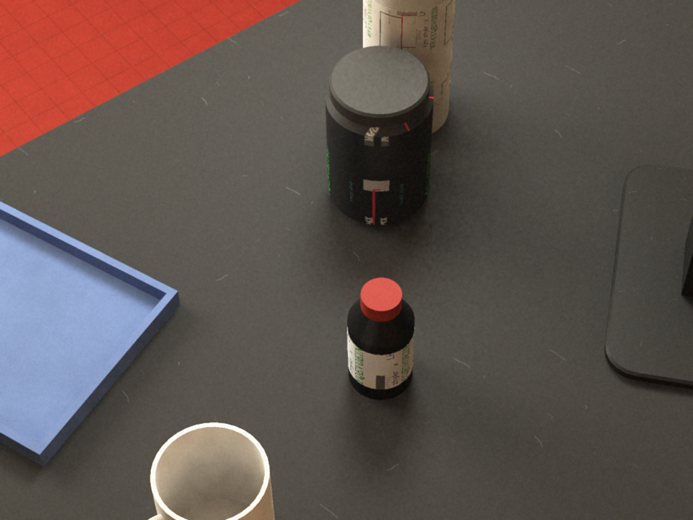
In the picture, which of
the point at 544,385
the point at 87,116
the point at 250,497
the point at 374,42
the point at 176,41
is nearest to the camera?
the point at 250,497

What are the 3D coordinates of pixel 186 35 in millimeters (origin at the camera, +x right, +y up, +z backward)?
(-256, 360, -2384)

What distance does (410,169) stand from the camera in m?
1.197

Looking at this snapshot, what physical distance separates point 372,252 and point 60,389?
27.6 centimetres

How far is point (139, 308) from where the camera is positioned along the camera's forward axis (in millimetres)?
1193

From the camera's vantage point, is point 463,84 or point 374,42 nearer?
point 374,42

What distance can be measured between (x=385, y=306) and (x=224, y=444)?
0.501ft

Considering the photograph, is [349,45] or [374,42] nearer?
[374,42]

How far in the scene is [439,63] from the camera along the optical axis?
1247mm

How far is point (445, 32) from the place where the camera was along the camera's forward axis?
122.6 cm

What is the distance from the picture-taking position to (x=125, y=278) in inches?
47.43

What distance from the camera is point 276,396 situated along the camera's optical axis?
1.143m

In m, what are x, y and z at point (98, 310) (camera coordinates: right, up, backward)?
(-0.198, -0.041, -1.192)

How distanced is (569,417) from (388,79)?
0.296m

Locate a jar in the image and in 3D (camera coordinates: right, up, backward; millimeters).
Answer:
[379, 134], at (25, 97, -1155)

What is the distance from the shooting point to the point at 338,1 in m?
1.418

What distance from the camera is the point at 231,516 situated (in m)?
1.076

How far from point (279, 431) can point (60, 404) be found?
0.169 metres
